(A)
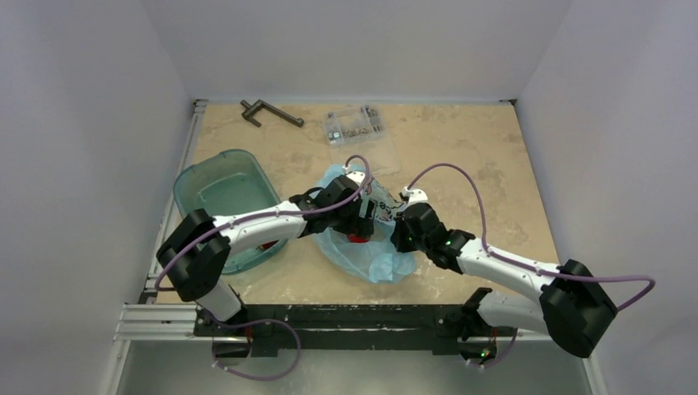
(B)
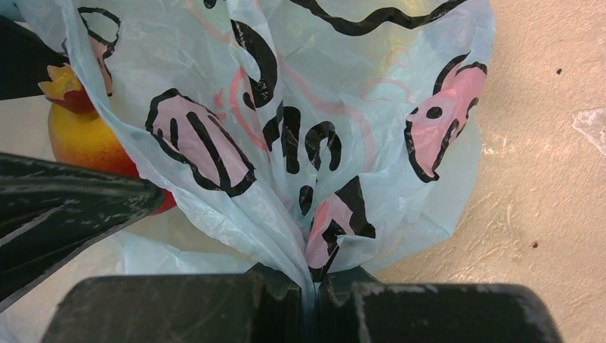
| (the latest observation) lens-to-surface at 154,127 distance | 10.2 cm |
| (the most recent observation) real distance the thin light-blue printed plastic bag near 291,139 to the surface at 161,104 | 4.3 cm |
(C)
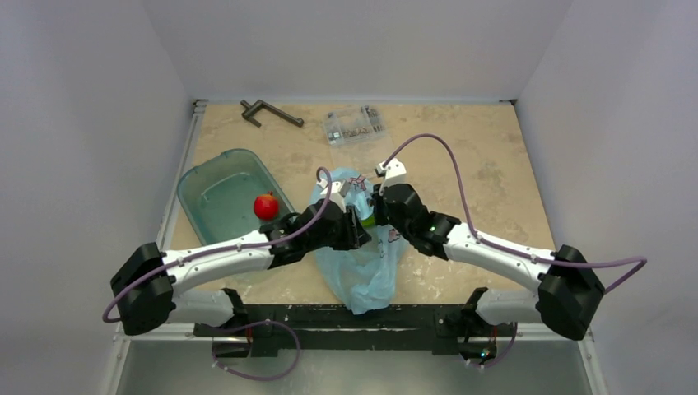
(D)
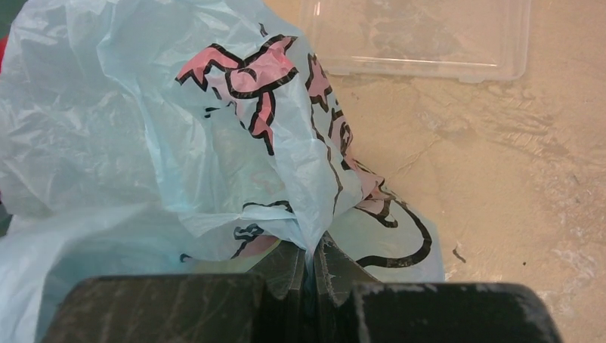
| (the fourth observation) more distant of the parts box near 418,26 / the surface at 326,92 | The parts box near 418,26 |
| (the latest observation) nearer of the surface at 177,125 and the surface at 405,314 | The surface at 405,314 |
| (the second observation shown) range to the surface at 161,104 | 10.5 cm |
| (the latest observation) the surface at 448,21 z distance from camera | 30.4 cm |
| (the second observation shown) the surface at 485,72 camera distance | 10.8 cm |
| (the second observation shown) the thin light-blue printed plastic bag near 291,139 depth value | 11.4 cm |
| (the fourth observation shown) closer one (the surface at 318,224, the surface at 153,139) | The surface at 318,224 |
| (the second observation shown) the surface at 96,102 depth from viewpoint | 10.9 cm |
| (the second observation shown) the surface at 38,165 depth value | 8.8 cm |
